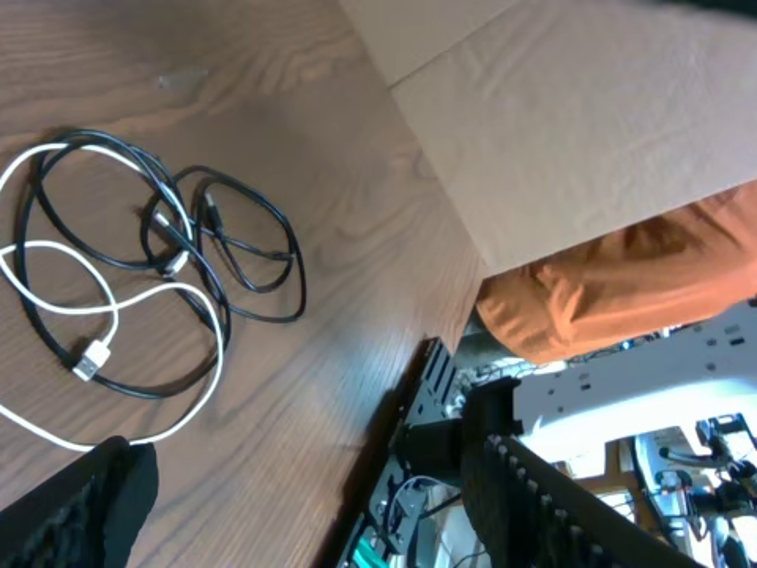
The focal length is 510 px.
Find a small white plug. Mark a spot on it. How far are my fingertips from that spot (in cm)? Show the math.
Where the fingertips would meet: at (307, 466), depth: about 9.5 cm
Small white plug: at (96, 354), depth: about 34.0 cm
Ahead = object depth - fingertip depth = 34.0 - 9.5 = 24.5 cm
Right of the fingertips: about -14.2 cm
Down from the fingertips: about 1.3 cm
Total distance = sqrt(ahead^2 + right^2 + down^2) = sqrt(24.5^2 + (-14.2)^2 + 1.3^2) = 28.3 cm
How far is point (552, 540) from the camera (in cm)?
7.0
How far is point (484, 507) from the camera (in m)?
0.095
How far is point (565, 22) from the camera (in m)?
0.769
